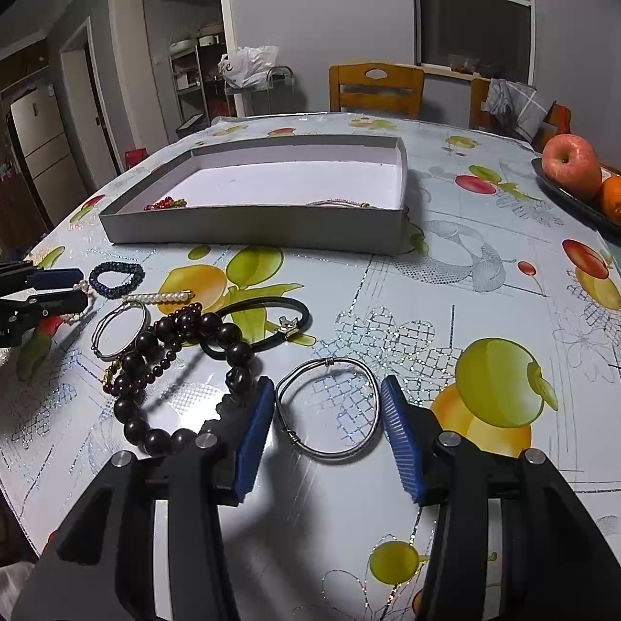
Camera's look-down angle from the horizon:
47 deg
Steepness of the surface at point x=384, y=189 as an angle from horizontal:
1 deg
